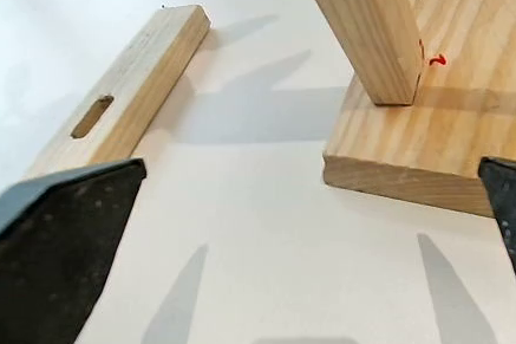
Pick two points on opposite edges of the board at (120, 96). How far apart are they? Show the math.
Physical span ~ 3.7 cm
Edges: (101, 81), (151, 120)
Span in the image = sqrt((151 - 101)**2 + (120 - 81)**2) = 63 px
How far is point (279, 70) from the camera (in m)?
0.226
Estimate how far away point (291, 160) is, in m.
0.178
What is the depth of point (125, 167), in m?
0.088
